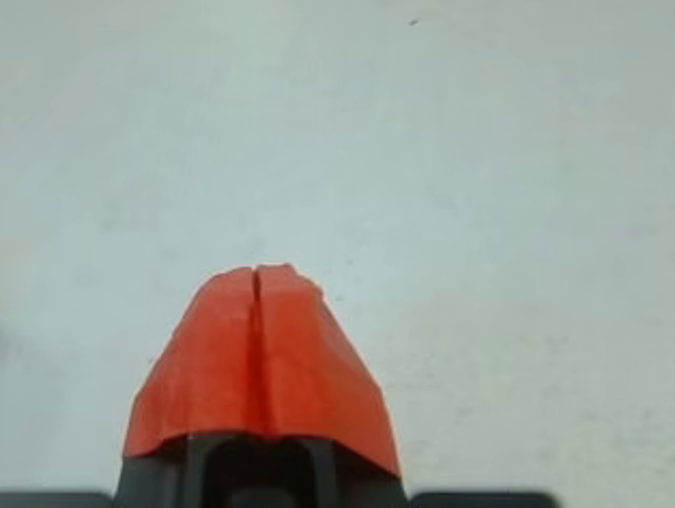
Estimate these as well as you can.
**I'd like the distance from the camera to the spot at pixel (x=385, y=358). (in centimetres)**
13.8 centimetres

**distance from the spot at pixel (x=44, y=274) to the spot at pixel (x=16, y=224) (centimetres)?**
3.4 centimetres

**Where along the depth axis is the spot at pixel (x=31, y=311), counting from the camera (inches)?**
6.9 inches

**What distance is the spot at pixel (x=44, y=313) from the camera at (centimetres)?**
17.5 centimetres

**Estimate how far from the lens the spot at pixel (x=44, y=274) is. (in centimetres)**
18.6 centimetres

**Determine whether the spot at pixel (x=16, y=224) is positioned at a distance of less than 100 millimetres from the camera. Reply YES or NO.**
NO

